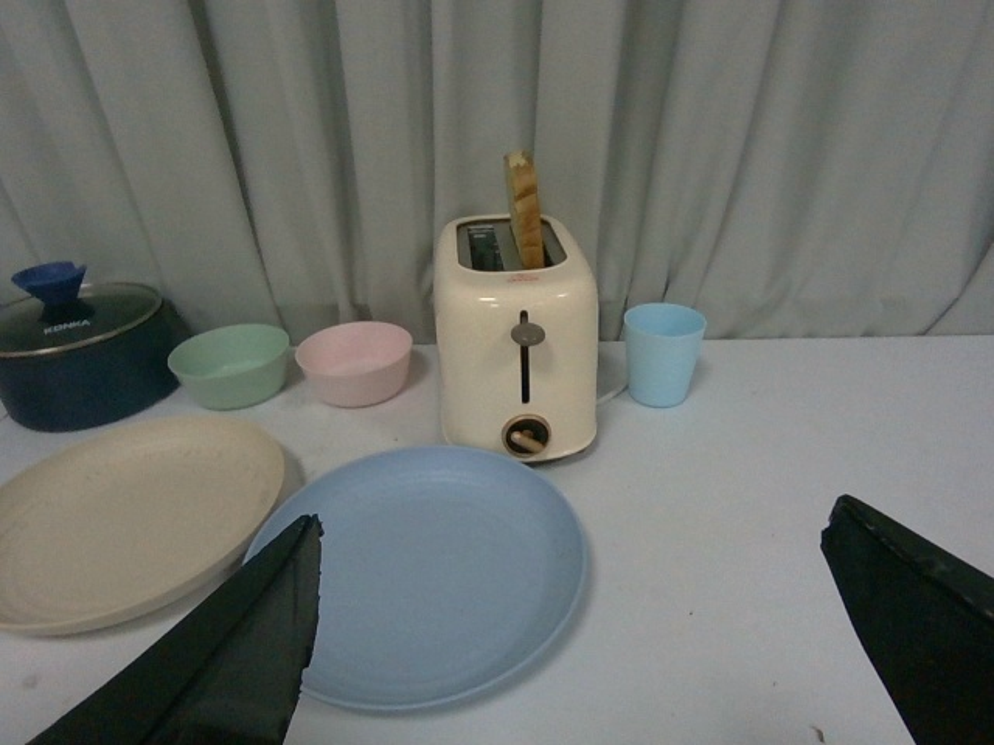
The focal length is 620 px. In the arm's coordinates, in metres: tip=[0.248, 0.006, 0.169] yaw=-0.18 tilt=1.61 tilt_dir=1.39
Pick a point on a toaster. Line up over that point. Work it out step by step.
Toaster: pixel (516, 326)
Spot straight below the gripper: below the picture
Gap right in the picture ≈ 0.000 m
Gap up in the picture ≈ 0.332 m
Picture right, in the arm's axes = (cos(yaw), sin(yaw)) = (cos(-0.18), sin(-0.18)) = (0.984, -0.179)
Picture up, in the arm's axes = (-sin(yaw), cos(yaw)) = (0.179, 0.984)
Move = gap right * picture right + gap up * picture up = 0.000 * (0.984, -0.179) + 0.332 * (0.179, 0.984) = (0.059, 0.327) m
Target = tip + move = (0.248, 0.006) + (0.059, 0.327) = (0.307, 0.333) m
Length of the move = sqrt(0.059^2 + 0.327^2) = 0.332 m
Lined up before the move (within 0.02 m)? 0.332 >= 0.02, so no
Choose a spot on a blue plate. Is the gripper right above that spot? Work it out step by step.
Blue plate: pixel (454, 551)
Spot straight below the gripper: below the picture
Gap right in the picture ≈ -0.048 m
Gap up in the picture ≈ 0.253 m
Picture right, in the arm's axes = (cos(yaw), sin(yaw)) = (cos(-0.18), sin(-0.18)) = (0.984, -0.179)
Picture up, in the arm's axes = (-sin(yaw), cos(yaw)) = (0.179, 0.984)
Move = gap right * picture right + gap up * picture up = -0.048 * (0.984, -0.179) + 0.253 * (0.179, 0.984) = (-0.002, 0.258) m
Target = tip + move = (0.248, 0.006) + (-0.002, 0.258) = (0.246, 0.264) m
Length of the move = sqrt((-0.002)^2 + 0.258^2) = 0.258 m
Lined up (within 0.02 m)? 0.258 >= 0.02, so no
